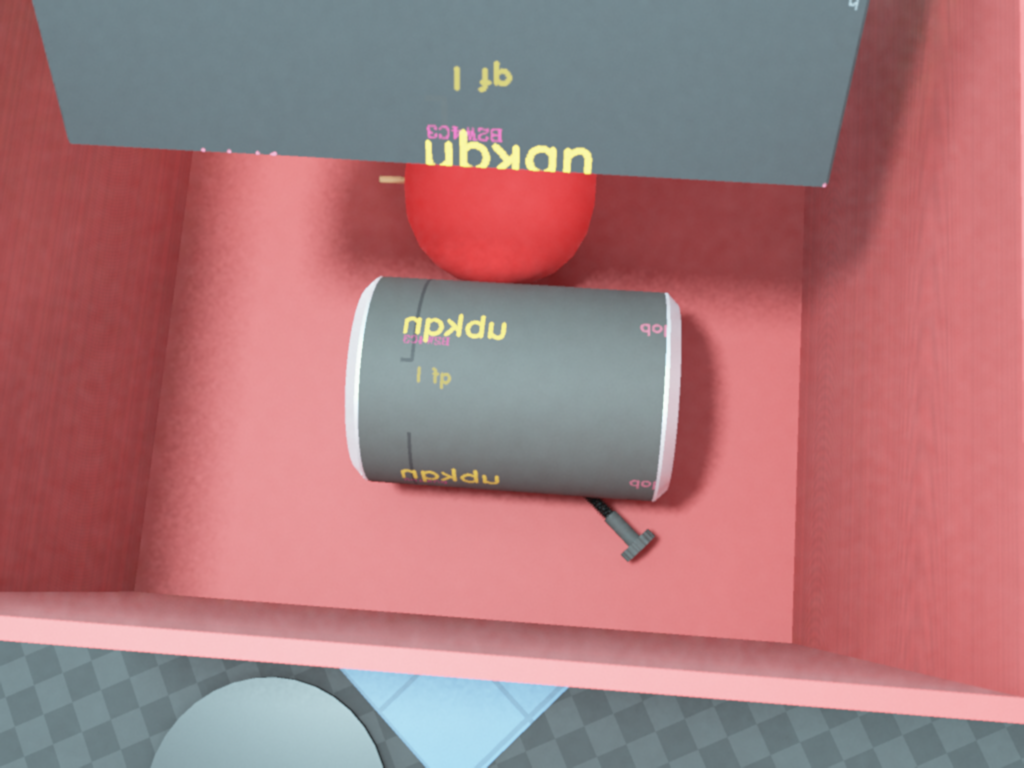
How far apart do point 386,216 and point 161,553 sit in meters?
0.160

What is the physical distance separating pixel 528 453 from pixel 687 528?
0.290ft

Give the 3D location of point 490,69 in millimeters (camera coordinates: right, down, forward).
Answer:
(-5, -72, 253)

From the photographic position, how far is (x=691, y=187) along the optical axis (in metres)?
0.447

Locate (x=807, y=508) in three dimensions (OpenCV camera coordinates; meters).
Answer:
(0.106, 0.045, 0.400)

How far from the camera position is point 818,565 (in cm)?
37.6

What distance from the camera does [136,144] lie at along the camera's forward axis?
273mm

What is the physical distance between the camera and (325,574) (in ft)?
1.399

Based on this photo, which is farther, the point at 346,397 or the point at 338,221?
the point at 338,221

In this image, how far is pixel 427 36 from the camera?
0.819 ft

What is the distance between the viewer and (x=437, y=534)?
42.7 cm

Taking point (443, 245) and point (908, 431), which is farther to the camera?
point (443, 245)

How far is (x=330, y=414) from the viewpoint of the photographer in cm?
43.8

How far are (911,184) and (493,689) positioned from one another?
0.778 ft

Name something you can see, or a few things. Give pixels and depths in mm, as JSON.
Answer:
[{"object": "can", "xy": [514, 387], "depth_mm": 361}]

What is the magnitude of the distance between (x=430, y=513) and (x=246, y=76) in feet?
0.692

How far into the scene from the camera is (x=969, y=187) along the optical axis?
247 mm
